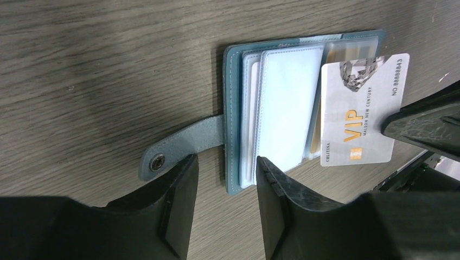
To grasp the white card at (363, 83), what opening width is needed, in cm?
~5.5 cm
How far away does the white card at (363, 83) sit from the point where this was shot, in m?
~0.162 m
